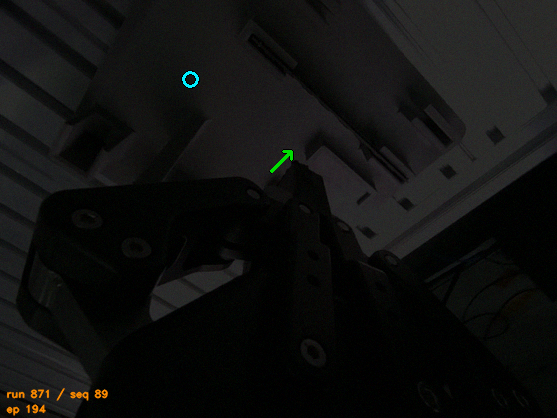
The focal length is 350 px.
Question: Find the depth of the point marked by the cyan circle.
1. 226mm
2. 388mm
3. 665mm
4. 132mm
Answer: 1.

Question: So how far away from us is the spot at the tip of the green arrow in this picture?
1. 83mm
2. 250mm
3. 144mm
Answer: 2.

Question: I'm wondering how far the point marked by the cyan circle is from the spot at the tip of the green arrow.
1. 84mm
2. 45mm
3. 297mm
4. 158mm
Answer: 1.

